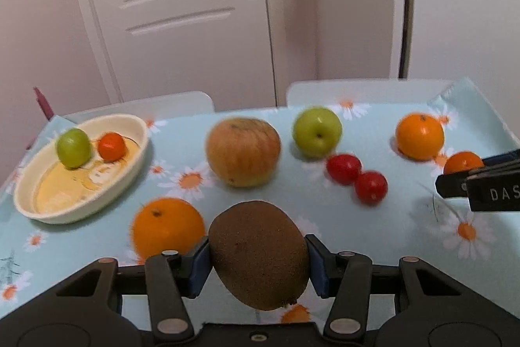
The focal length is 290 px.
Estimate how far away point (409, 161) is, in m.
0.30
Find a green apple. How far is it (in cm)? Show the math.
Position in the image: (317, 130)
Edges: (298, 150), (335, 113)
Apparent size = √((335 - 298)² + (150 - 113)²) = 52 px
Actual size ≈ 5.4 cm
Distance = focal length · actual size / apparent size = 290 · 5.4 / 52 = 30.1 cm
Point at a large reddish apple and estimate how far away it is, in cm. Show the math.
Position in the image: (243, 151)
Edges: (205, 152), (280, 152)
Apparent size = 280 - 205 = 75 px
Actual size ≈ 6.9 cm
Distance = focal length · actual size / apparent size = 290 · 6.9 / 75 = 26.7 cm
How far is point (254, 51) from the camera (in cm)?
118.6
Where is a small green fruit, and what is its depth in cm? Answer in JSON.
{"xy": [74, 147], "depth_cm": 32.6}
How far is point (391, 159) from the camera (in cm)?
30.4
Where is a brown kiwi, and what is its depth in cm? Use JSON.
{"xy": [258, 252], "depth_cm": 12.2}
